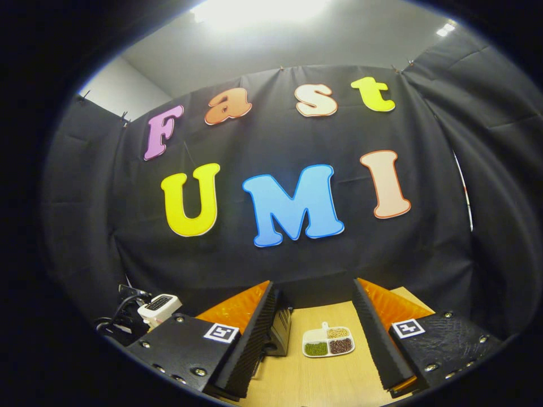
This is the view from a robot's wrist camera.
the spot at pixel 352,273 depth: 0.607m
the spot at pixel 375,103 camera range: 0.647m
lens-to-spot at pixel 360,191 distance: 0.623m
the spot at pixel 376,85 depth: 0.654m
measured depth of the spot at pixel 372,267: 0.592m
camera depth of the spot at pixel 316,260: 0.636m
the spot at pixel 354,185 distance to camera: 0.629m
